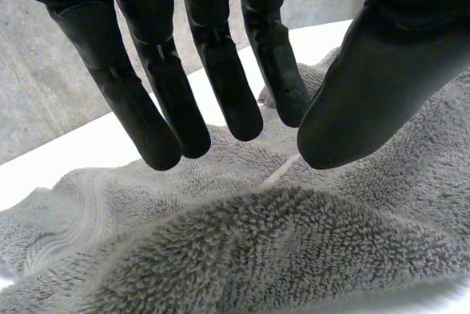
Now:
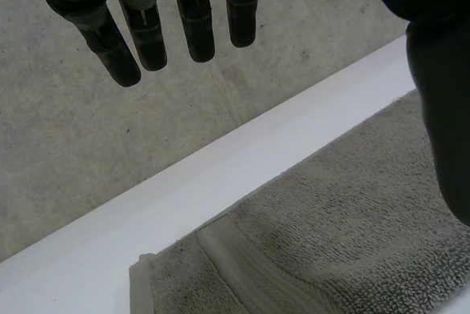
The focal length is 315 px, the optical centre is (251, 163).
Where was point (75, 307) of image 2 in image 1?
out of view
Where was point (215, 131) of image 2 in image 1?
[27, 142]
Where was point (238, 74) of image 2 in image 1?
[55, 77]
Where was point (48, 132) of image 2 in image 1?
out of view
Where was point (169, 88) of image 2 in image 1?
out of view
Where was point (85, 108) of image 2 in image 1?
out of view
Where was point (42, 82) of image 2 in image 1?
out of view
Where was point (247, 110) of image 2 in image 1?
[70, 117]
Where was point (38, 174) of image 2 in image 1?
out of view
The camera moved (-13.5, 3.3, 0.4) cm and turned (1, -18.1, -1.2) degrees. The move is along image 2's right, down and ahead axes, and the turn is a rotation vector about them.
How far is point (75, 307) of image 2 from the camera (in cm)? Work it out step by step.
Same point in image 1: out of view, so can't triangulate
Depth ≈ 34.6 cm
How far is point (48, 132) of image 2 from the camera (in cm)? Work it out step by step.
Same point in image 1: out of view, so can't triangulate
Depth ≈ 54.1 cm
